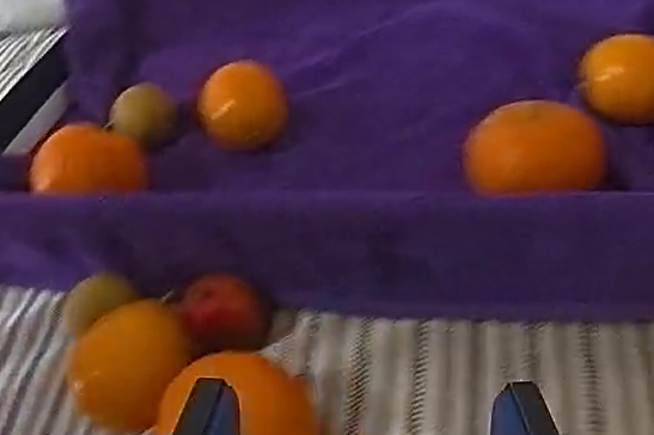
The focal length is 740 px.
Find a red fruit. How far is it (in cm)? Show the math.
Position in the image: (218, 307)
Endpoints: (178, 313), (269, 313)
Apparent size = 269 - 178 = 91 px
Real size: about 2.7 cm
Distance from the camera = focal length * real size / apparent size = 740 * 2.7 / 91 = 22.0 cm
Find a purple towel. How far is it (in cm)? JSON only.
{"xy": [397, 37], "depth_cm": 32.3}
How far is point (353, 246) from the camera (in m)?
0.203
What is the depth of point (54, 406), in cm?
21.0
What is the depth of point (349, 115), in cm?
28.7
